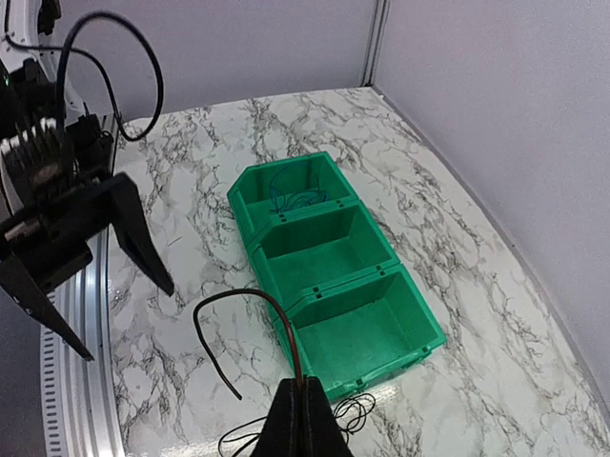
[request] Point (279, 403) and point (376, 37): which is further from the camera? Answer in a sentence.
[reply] That's point (376, 37).
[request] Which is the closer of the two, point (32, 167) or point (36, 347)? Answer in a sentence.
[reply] Point (32, 167) is nearer.
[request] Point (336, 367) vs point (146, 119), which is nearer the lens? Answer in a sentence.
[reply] I'd say point (336, 367).
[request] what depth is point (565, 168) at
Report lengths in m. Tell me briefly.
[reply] 0.415 m from the camera.
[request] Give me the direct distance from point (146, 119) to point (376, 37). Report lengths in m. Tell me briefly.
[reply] ~0.674 m
